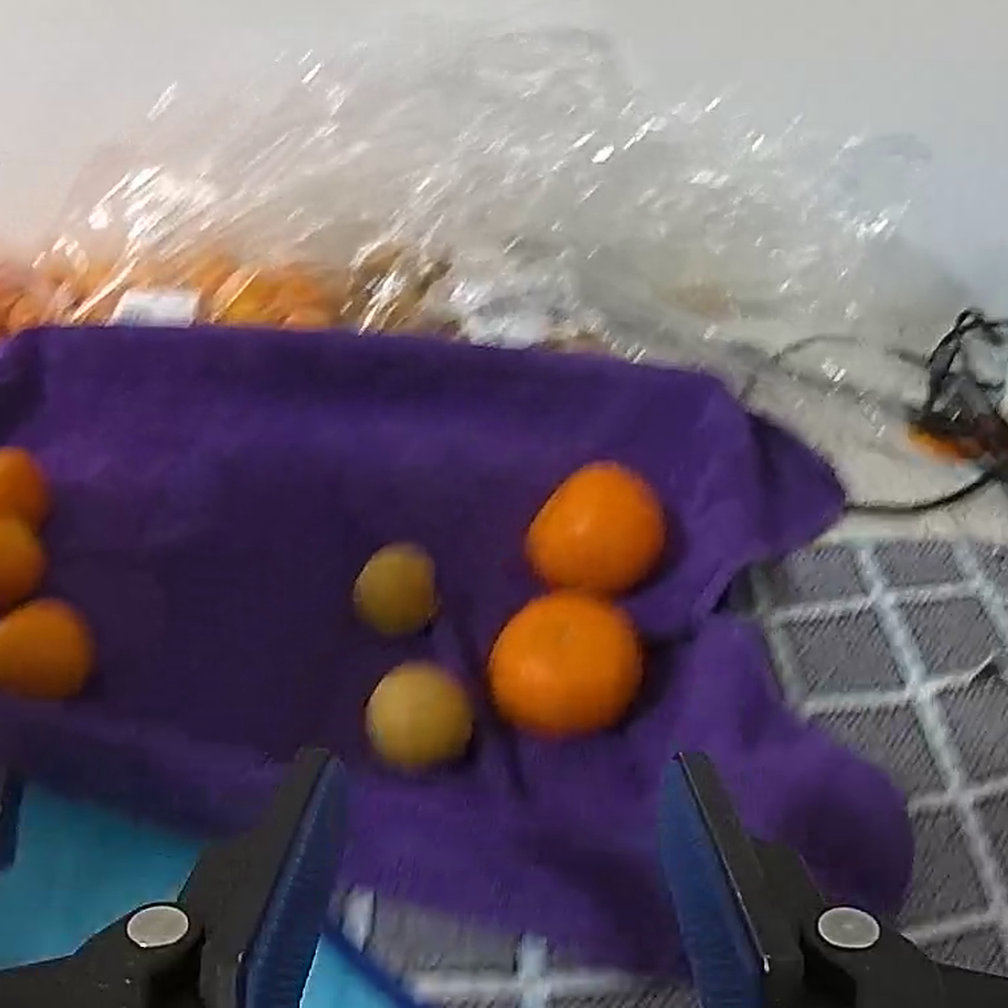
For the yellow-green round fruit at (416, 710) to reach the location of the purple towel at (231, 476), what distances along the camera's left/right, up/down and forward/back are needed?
3.4 in left, then 2.8 in up, then 4.3 in forward
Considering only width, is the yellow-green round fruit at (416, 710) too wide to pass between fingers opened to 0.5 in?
Yes
